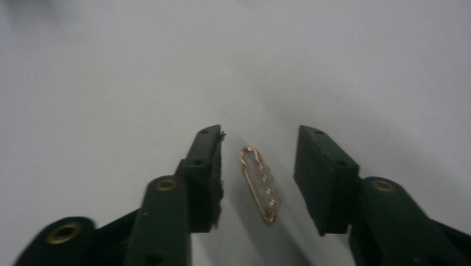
width of the small gold pin (centimeters)? Just the number.
=> 1.3
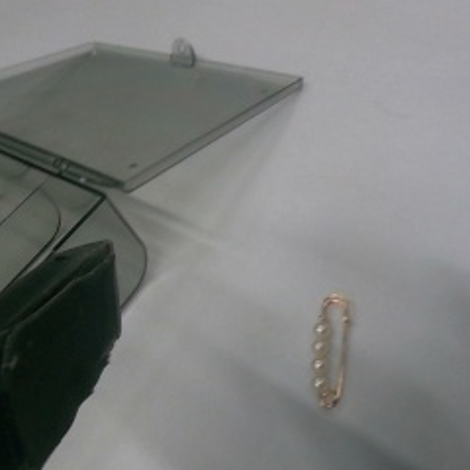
width of the pin (centimeters)? Just the number.
=> 1.2
